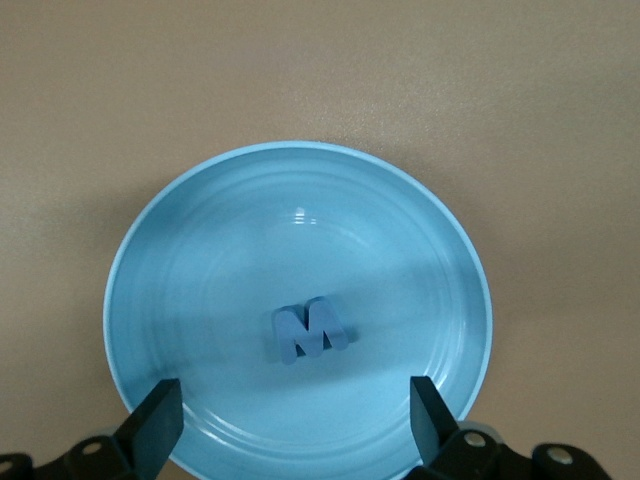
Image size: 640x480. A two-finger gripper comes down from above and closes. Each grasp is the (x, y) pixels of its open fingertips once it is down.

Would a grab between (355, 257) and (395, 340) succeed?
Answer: No

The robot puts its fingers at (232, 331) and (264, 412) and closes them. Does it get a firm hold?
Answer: No

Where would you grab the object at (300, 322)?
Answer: [[297, 284], [321, 370]]

